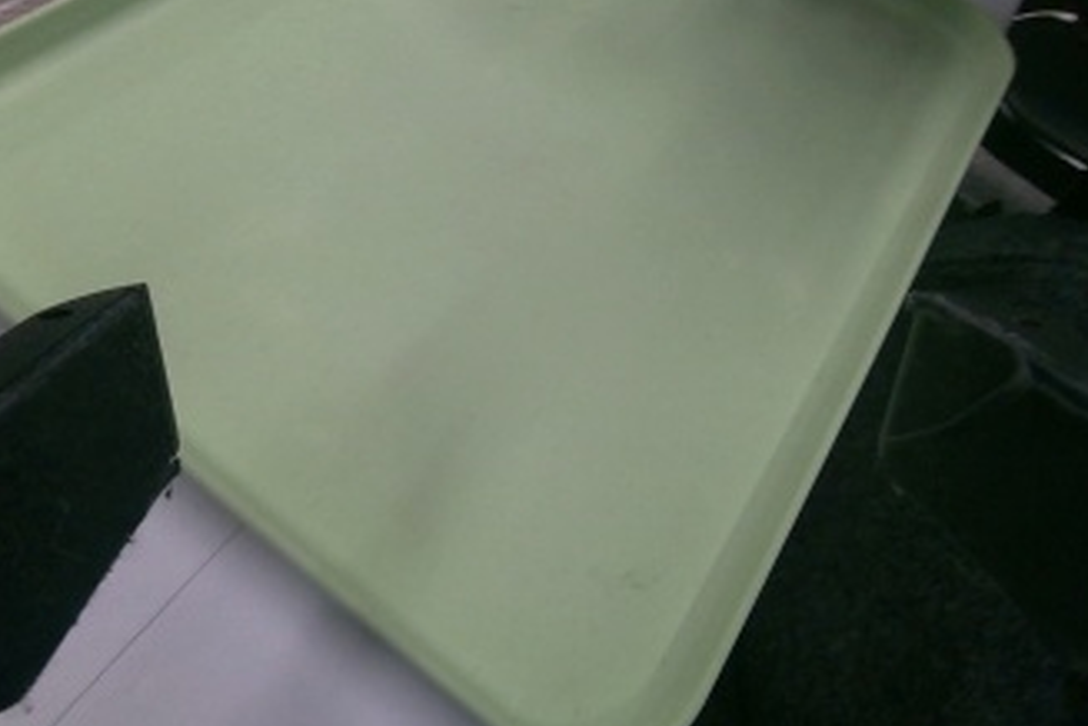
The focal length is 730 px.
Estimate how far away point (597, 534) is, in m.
0.192
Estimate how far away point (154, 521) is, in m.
0.174
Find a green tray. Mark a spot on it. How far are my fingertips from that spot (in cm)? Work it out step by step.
Where the fingertips would meet: at (511, 348), depth ≈ 10.8 cm
Green tray: at (474, 314), depth ≈ 21.4 cm
Ahead = object depth - fingertip depth = 21.4 - 10.8 = 10.6 cm
Right of the fingertips ≈ -0.6 cm
Down from the fingertips ≈ -1.5 cm
Straight-line distance = sqrt(ahead^2 + right^2 + down^2) = sqrt(10.6^2 + (-0.6)^2 + (-1.5)^2) = 10.7 cm
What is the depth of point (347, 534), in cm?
17.8
